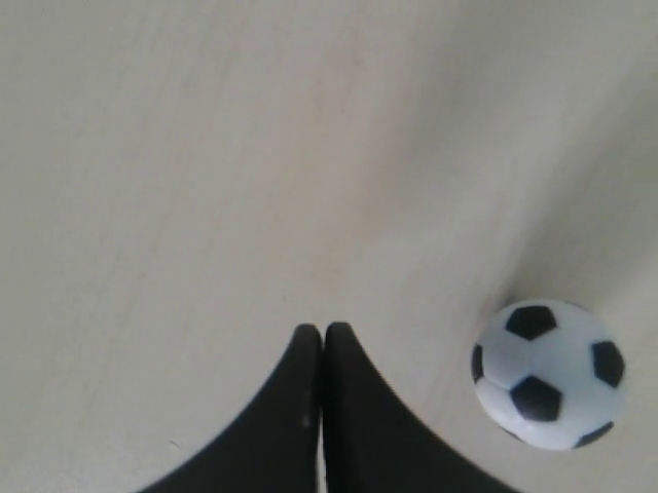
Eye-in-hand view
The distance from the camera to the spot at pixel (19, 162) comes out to 5.3 inches.
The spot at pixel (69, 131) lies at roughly 5.2 inches from the camera.
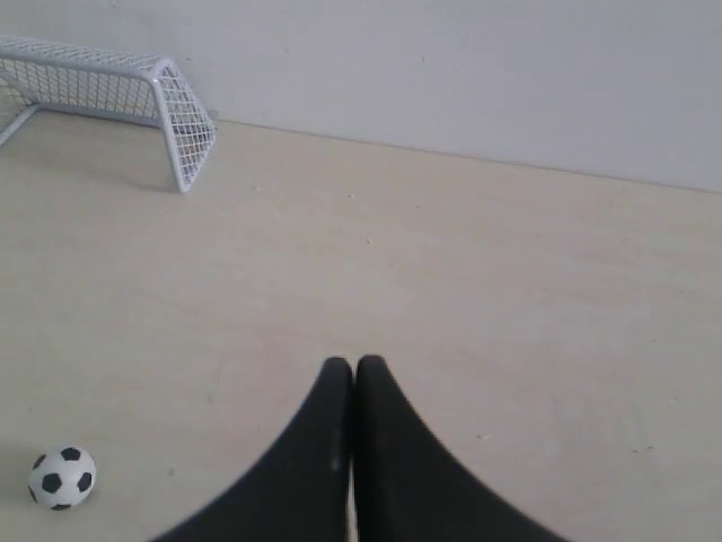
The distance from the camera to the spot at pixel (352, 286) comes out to 18.1 inches.
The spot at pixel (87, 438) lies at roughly 14.4 inches from the camera.
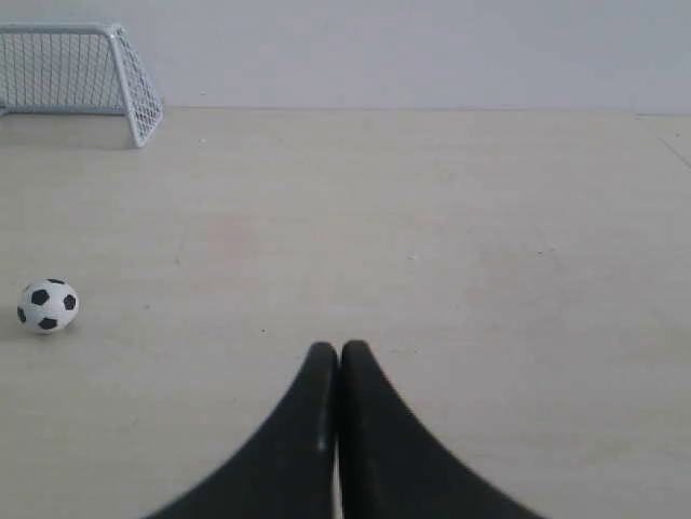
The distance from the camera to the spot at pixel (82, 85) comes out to 24.6 inches.
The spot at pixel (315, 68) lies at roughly 25.1 inches from the camera.
